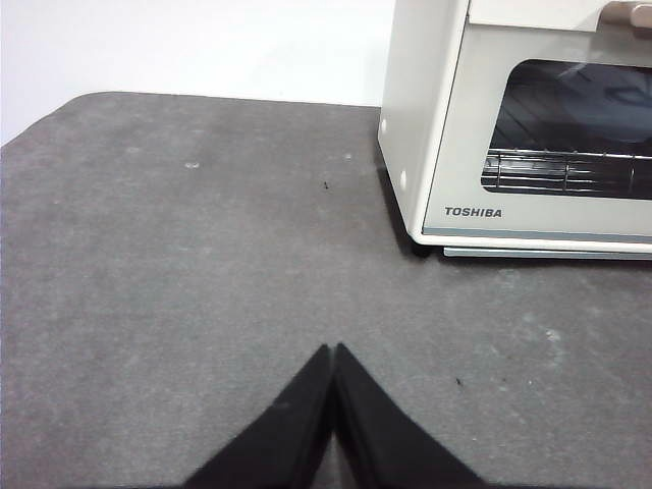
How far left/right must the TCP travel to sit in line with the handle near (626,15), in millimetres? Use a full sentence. The side-to-side move that centers the gripper on the handle near (626,15) is 149 millimetres to the right.
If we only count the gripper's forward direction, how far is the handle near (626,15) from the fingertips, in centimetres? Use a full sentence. Along the tool axis, the handle near (626,15) sits beyond the tool tip by 15.9 centimetres.
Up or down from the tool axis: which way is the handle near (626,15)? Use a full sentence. In the gripper's own frame, pointing straight at the handle near (626,15) requires the gripper to move up.
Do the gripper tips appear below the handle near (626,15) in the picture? Yes.
